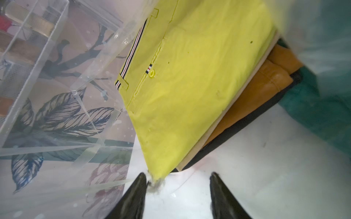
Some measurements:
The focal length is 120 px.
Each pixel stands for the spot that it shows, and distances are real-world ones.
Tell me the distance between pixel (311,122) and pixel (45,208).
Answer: About 66.0cm.
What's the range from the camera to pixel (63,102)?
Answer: About 43.0cm.
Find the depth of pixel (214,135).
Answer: About 16.9cm.
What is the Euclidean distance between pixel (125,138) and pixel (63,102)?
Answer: About 25.3cm.
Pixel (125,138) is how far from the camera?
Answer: About 55.3cm.
